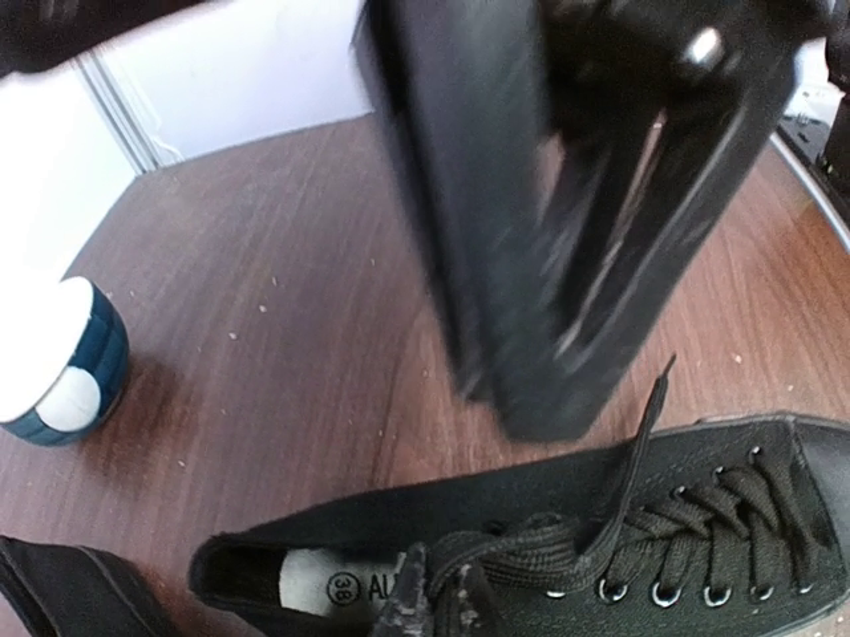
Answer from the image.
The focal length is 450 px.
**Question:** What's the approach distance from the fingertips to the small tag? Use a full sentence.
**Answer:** Measured along the approach axis, the fingertips are short of the small tag by 0.026 m.

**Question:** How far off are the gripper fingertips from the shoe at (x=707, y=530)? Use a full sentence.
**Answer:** Measured from the fingertips, the shoe at (x=707, y=530) is 0.075 m away.

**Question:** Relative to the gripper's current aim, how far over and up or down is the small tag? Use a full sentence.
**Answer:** For a straight-on approach to the small tag, shift the end effector 0.041 m left and 0.054 m down.

